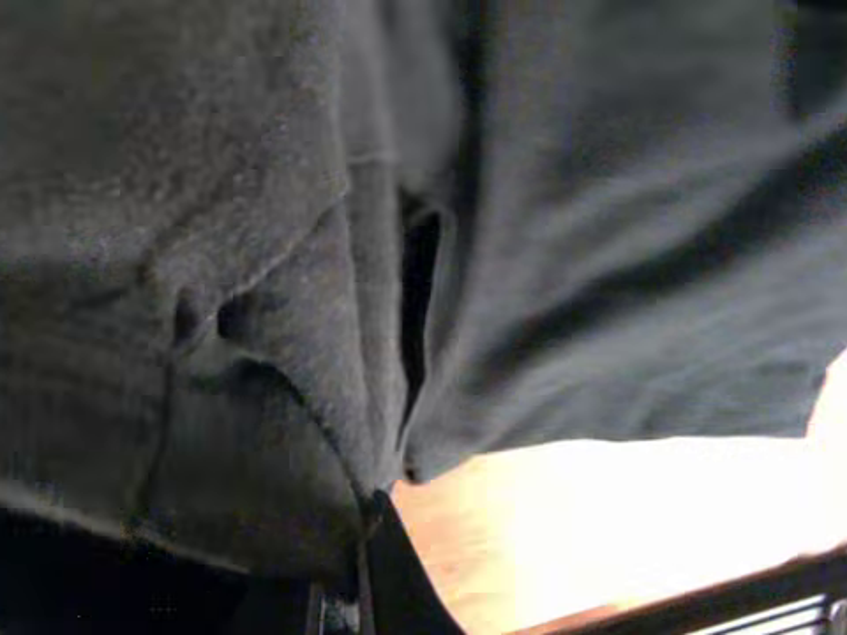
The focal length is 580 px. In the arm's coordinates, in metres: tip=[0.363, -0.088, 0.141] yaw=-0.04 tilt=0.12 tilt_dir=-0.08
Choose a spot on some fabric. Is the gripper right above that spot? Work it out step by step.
Fabric: pixel (131, 221)
Spot straight below the gripper: (301, 239)
Offset right in the picture ~ -0.051 m
Offset up in the picture ~ 0.024 m
Picture right, in the arm's axes = (cos(yaw), sin(yaw)) = (cos(-0.04), sin(-0.04)) = (0.999, -0.040)
Picture up, in the arm's axes = (-sin(yaw), cos(yaw)) = (0.040, 0.999)
Move = offset right * picture right + offset up * picture up = -0.051 * (0.999, -0.040) + 0.024 * (0.040, 0.999) = (-0.050, 0.026) m
Goal = tip + move = (0.363, -0.088) + (-0.050, 0.026) = (0.313, -0.062) m
Distance to move = sqrt((-0.050)**2 + 0.026**2) = 0.056 m
Lined up (within 0.02 m)? 0.056 >= 0.02, so no
